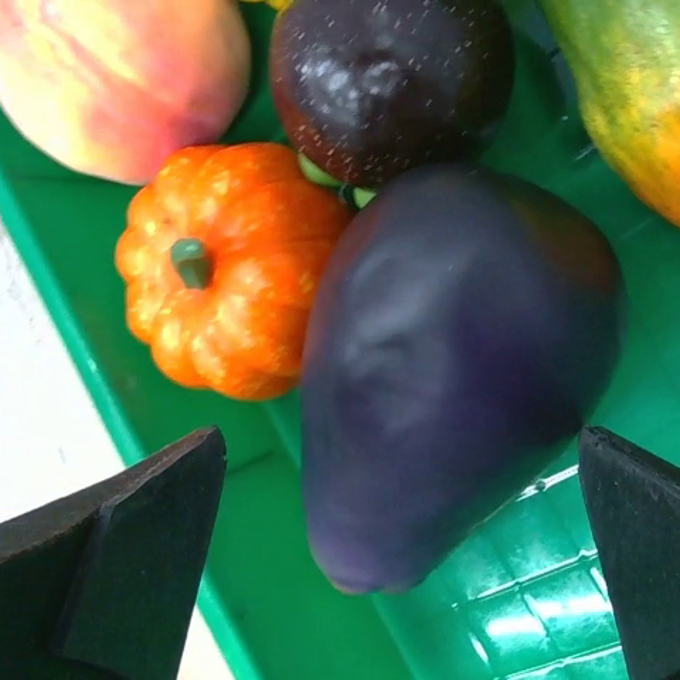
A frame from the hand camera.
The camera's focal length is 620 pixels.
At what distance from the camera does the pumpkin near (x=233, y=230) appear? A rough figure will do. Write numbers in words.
seventeen centimetres

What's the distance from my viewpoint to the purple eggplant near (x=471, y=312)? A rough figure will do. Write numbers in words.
twelve centimetres

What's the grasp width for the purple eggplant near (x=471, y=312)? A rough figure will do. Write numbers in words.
seven centimetres

